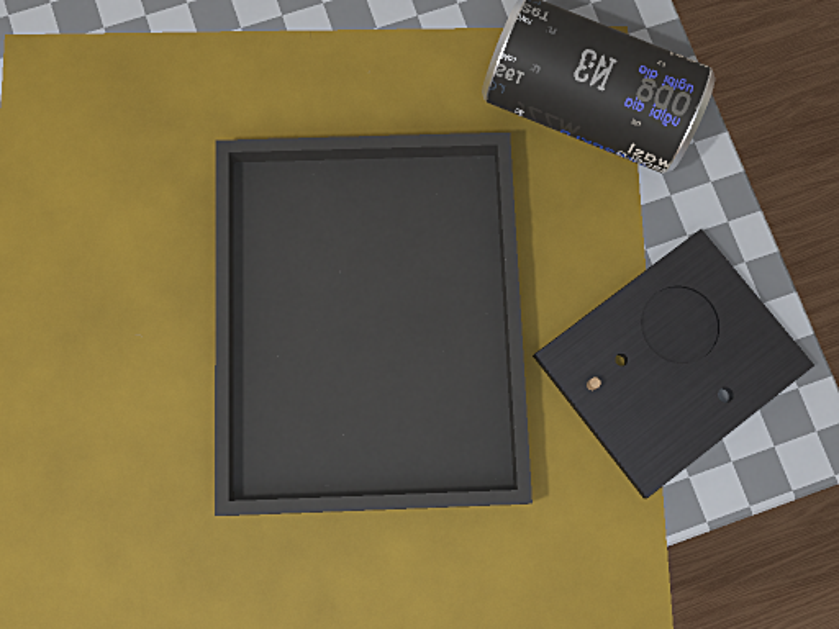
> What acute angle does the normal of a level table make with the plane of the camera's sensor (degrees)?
78
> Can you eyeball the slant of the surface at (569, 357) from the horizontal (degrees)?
0
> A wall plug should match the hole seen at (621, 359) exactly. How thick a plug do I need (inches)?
0.3
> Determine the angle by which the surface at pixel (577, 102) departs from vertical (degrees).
41
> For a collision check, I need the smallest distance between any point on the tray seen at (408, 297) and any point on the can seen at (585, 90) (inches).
0.5
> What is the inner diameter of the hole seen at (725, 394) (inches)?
0.4
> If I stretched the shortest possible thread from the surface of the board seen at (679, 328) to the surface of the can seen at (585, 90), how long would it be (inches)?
1.6
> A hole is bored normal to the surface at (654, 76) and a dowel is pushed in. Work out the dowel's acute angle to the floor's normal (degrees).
3
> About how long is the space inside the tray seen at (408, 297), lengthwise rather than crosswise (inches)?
7.9
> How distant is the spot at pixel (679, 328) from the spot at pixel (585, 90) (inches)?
5.9
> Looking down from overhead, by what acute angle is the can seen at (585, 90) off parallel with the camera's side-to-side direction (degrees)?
23
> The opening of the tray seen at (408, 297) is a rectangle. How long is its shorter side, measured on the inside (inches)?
6.2
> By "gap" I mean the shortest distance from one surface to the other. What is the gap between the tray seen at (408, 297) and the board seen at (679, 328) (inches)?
0.3
